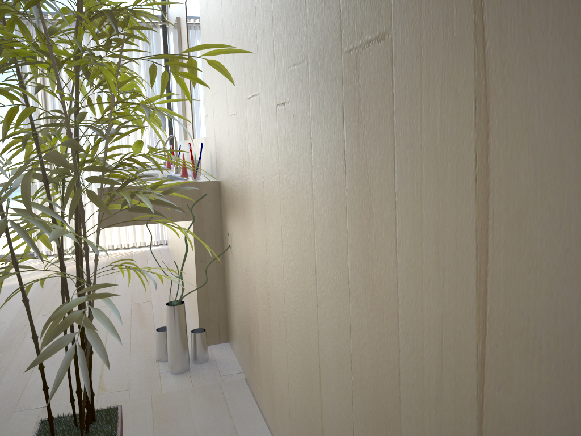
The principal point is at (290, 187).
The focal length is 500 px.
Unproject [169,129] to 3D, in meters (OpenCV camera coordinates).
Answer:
(-1.14, -0.55, 4.74)

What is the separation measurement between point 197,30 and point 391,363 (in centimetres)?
234

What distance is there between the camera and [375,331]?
0.84 meters

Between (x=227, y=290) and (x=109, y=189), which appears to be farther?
(x=227, y=290)

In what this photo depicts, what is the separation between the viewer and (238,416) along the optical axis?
174 centimetres

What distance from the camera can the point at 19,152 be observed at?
1342 mm

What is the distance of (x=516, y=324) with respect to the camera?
52 cm

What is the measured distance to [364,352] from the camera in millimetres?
890

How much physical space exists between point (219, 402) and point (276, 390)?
411 millimetres

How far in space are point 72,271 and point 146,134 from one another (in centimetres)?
138

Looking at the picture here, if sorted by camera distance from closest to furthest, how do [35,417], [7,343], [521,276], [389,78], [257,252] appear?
[521,276] → [389,78] → [257,252] → [35,417] → [7,343]

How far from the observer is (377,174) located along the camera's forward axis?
2.62ft

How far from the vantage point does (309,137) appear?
1095 millimetres

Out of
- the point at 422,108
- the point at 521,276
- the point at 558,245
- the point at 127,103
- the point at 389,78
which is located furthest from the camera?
the point at 127,103

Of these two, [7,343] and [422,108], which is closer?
[422,108]

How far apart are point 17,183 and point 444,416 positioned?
3.21 ft

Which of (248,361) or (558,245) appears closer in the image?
(558,245)

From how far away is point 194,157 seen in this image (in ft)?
8.44

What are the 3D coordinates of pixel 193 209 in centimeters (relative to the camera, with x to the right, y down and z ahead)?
(-44, 10, 229)

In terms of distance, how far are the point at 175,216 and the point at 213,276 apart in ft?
1.11

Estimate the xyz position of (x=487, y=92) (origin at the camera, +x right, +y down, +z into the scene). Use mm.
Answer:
(211, -102, 539)

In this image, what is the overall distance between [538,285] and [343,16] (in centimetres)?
58

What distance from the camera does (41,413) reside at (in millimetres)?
1817
